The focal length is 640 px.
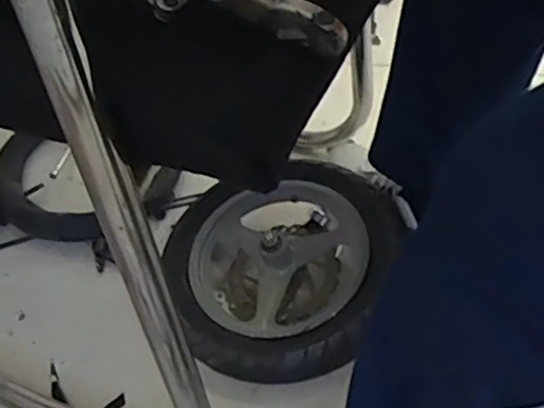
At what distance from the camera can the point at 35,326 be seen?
780 mm

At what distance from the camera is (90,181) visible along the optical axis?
1.165 ft

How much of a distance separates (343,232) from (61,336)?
14.43 inches

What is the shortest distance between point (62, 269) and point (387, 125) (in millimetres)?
455

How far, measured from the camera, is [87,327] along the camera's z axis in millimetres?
781

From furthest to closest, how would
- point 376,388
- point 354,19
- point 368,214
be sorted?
point 368,214
point 354,19
point 376,388

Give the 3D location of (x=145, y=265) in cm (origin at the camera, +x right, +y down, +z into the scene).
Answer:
(-8.0, 3.9, 40.3)

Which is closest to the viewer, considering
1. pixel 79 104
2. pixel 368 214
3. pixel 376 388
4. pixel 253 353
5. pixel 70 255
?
pixel 79 104

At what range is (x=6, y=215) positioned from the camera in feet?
2.898

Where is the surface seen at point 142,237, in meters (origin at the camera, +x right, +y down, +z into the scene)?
(-0.079, 0.020, 0.387)

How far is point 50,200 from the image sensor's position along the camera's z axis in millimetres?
936

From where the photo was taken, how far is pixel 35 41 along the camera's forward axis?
293 millimetres

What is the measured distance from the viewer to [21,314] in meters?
0.787

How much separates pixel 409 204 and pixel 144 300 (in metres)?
0.426

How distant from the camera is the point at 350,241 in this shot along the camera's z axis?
79.2cm

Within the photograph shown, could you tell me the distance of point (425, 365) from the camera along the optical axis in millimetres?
295

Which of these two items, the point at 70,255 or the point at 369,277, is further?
the point at 70,255

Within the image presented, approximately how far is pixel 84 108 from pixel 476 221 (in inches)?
7.63

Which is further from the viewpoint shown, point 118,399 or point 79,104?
point 118,399

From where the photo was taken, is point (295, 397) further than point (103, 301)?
No

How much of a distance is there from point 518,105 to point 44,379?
2.078ft

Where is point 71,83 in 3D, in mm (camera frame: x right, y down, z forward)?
(-99, -60, 309)

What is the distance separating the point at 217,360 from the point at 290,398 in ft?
0.314
